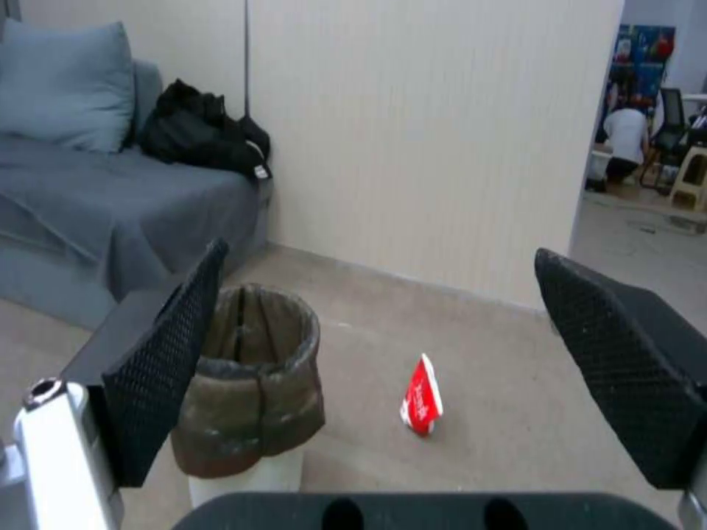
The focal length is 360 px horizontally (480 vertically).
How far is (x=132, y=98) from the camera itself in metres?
1.450

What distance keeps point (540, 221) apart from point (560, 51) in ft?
1.405

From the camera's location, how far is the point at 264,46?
1432mm

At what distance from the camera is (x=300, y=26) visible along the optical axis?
1.375m

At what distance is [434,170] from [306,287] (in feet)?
1.923

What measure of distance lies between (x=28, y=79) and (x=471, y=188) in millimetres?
1768

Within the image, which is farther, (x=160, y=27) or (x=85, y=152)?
(x=160, y=27)

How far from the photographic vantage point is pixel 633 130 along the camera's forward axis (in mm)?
4062

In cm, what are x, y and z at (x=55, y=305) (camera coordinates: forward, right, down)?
(101.9, -85.5, 7.4)

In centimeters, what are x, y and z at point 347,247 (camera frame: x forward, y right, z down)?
(154.3, -2.9, -7.0)

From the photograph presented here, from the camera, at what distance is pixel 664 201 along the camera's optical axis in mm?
3672

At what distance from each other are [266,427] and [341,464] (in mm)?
270

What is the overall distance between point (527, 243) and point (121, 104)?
1.624 meters

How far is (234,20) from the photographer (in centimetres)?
143.6

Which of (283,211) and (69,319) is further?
(283,211)

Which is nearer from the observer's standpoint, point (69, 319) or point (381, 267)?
point (69, 319)

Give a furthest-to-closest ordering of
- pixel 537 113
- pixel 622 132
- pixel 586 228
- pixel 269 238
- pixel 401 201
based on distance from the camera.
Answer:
pixel 622 132
pixel 586 228
pixel 269 238
pixel 401 201
pixel 537 113

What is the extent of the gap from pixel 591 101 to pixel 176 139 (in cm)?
144.0

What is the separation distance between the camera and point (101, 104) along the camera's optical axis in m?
1.374

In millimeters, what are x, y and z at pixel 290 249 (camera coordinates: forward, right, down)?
(1618, -287, -68)

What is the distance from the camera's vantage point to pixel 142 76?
1493 mm

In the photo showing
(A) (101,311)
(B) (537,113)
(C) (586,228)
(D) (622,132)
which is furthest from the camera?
(D) (622,132)

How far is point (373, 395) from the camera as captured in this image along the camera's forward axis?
2.975 feet
